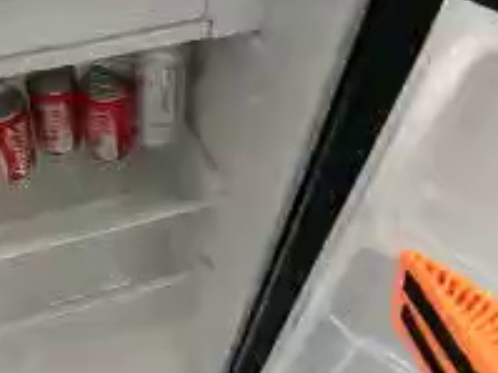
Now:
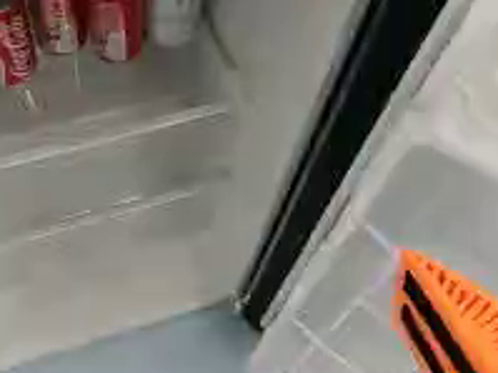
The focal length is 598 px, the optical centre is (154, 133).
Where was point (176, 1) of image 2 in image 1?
[162, 109]
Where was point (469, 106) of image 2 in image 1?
[399, 218]
